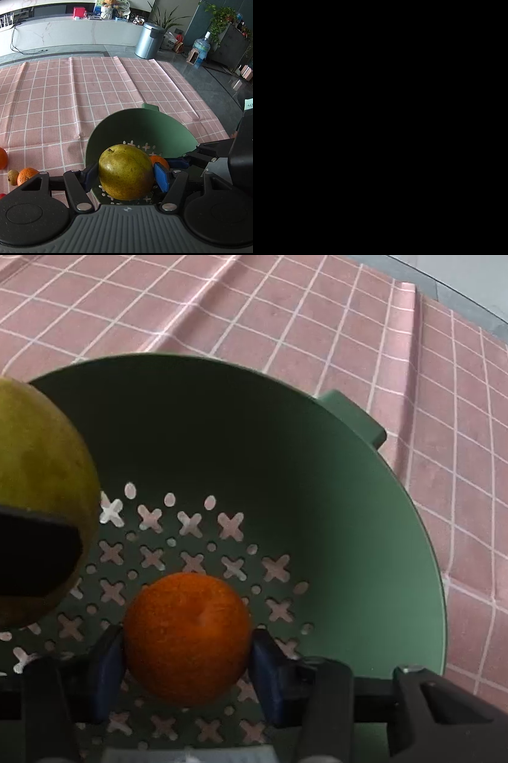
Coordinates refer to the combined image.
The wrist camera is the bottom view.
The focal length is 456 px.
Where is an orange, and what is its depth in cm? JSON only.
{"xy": [189, 636], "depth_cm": 12.6}
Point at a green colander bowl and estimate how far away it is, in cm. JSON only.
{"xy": [348, 487], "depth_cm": 18.0}
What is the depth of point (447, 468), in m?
0.28
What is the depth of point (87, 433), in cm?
19.5
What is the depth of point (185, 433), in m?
0.20
